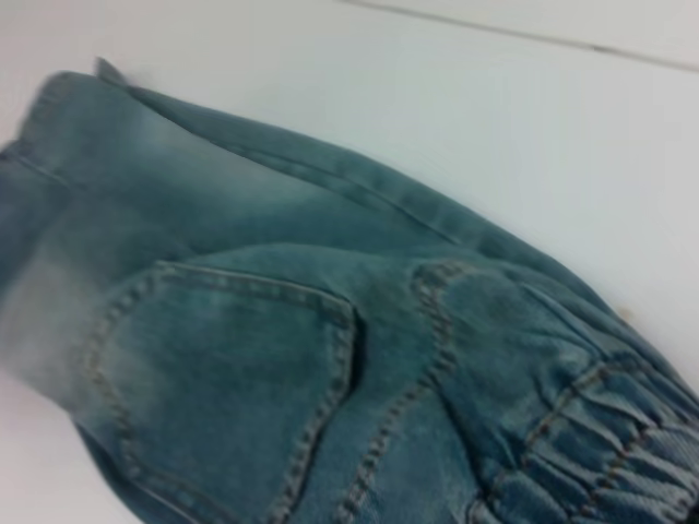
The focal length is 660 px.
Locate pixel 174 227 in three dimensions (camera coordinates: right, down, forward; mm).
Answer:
(-107, -22, 390)

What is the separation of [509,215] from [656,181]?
2.77 inches

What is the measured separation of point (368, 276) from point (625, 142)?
0.148m

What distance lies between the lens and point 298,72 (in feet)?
1.466

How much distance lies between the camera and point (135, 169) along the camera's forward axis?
1.405 ft

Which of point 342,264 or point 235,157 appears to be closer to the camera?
point 342,264

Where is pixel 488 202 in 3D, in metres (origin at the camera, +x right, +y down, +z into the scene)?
(0.069, -0.032, 0.346)

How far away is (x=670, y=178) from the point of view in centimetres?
32.1

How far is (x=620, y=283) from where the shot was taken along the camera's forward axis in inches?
11.88

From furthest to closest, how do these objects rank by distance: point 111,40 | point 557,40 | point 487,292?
point 111,40, point 557,40, point 487,292

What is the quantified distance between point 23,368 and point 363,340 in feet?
0.631

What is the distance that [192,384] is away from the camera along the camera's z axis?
1.069 ft

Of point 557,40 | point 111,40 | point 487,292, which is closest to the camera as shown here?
point 487,292

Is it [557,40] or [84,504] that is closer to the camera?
[84,504]

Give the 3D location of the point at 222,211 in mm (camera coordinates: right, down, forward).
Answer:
(-78, -31, 387)

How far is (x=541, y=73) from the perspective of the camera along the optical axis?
1.250 ft

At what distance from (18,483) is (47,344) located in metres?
0.072

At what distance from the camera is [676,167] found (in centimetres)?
32.4

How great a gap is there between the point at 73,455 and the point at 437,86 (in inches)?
11.26

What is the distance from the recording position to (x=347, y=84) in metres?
0.426

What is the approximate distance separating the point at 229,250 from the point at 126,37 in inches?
10.64

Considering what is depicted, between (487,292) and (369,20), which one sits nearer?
(487,292)

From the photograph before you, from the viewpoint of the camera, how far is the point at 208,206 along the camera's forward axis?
0.392m
